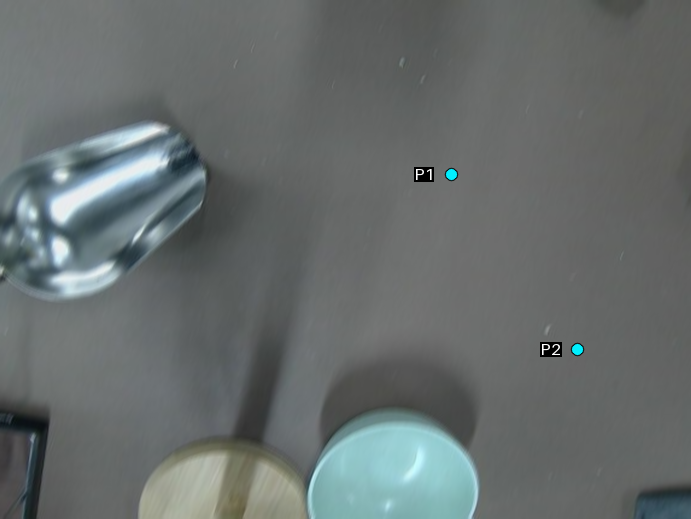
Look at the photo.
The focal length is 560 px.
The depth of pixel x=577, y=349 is 474 mm.
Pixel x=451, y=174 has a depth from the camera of 424 mm.
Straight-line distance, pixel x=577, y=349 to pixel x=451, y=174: 190 mm.
